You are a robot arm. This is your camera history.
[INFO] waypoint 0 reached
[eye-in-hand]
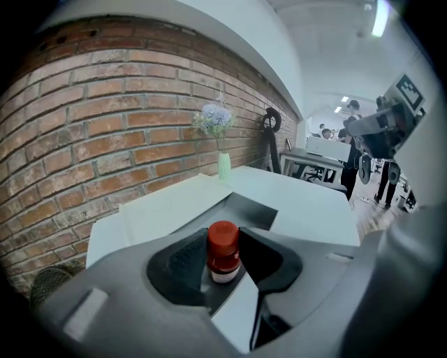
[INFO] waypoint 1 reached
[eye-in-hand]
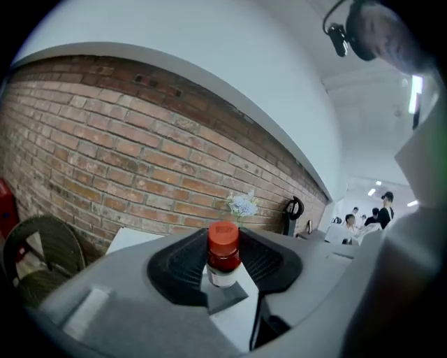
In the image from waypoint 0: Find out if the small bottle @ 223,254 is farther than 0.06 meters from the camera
yes
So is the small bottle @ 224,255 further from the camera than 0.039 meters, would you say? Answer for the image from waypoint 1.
yes
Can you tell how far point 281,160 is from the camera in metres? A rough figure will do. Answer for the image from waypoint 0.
Roughly 1.34 meters from the viewpoint.
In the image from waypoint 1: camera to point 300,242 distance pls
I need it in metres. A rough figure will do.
I'd say 0.06 meters.
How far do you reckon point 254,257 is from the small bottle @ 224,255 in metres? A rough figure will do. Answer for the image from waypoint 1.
About 0.03 meters apart.
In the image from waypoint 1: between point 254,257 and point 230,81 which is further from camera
Farther: point 230,81
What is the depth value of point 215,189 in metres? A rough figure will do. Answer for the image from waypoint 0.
The depth is 0.27 meters.
